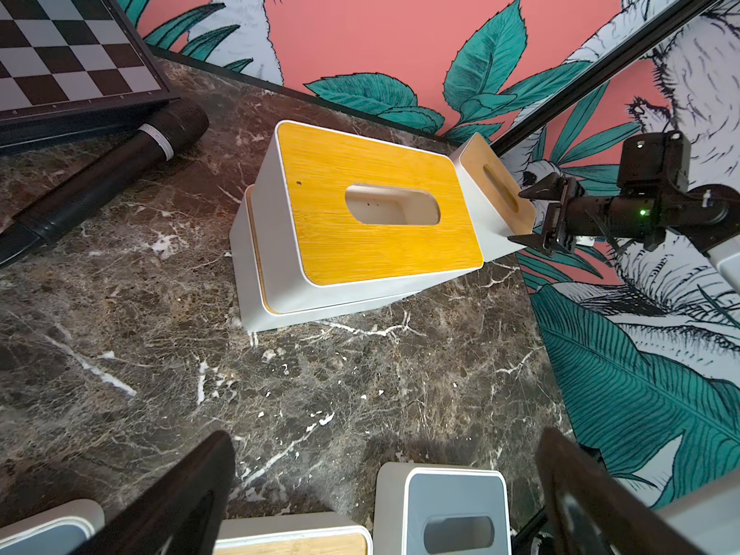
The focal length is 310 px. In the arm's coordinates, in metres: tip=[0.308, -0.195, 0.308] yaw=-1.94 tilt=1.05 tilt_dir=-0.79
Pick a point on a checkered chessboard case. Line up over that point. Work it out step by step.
Checkered chessboard case: pixel (55, 76)
Going straight down, the gripper lands at: (212, 434)
Gap right in the image ≈ -0.205 m
Gap up in the image ≈ 0.288 m
Image right, in the arm's axes = (cos(yaw), sin(yaw)) = (cos(-1.94), sin(-1.94)) = (-0.361, -0.933)
Image up, in the arm's axes = (-sin(yaw), cos(yaw)) = (0.933, -0.361)
Move = gap right · image right + gap up · image up = -0.205 · (-0.361, -0.933) + 0.288 · (0.933, -0.361) = (0.343, 0.087) m
Target = tip + move = (0.308, -0.195) + (0.343, 0.087) = (0.651, -0.108) m
Length of the move = √(0.343² + 0.087²) = 0.354 m
Lined up to begin with (within 0.02 m)? 0.354 ≥ 0.02, so no
